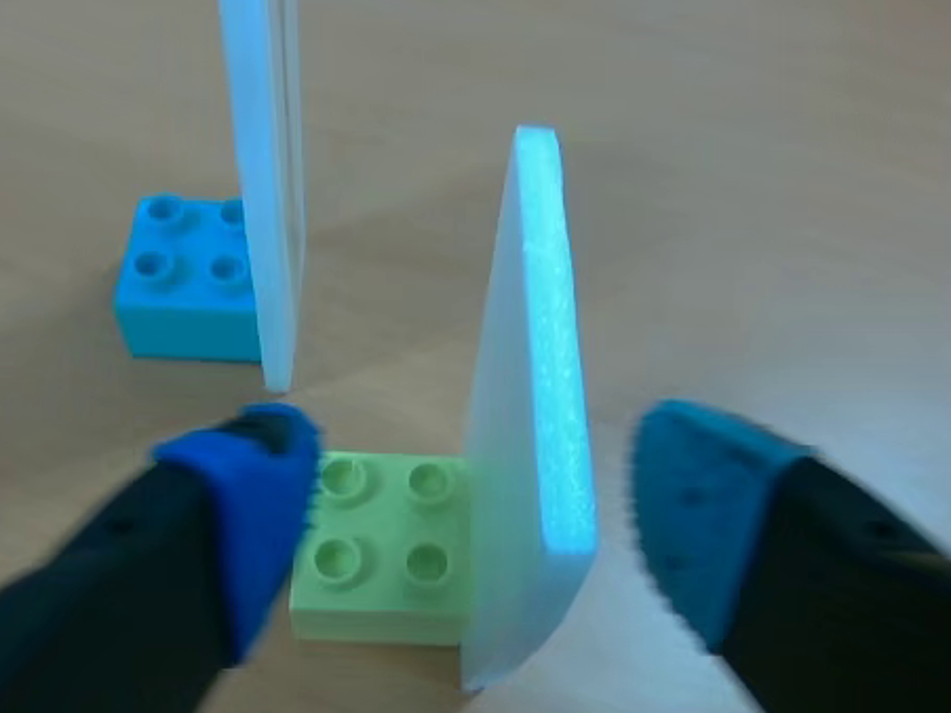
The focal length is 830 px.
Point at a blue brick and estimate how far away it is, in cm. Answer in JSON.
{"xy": [182, 275], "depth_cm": 17.6}
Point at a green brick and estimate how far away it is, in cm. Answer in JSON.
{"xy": [382, 547], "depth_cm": 15.1}
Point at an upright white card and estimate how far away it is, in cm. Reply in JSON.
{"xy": [540, 408], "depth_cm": 9.8}
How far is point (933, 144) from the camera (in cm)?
26.0
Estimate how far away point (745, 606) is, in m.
0.111
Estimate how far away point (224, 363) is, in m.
0.189
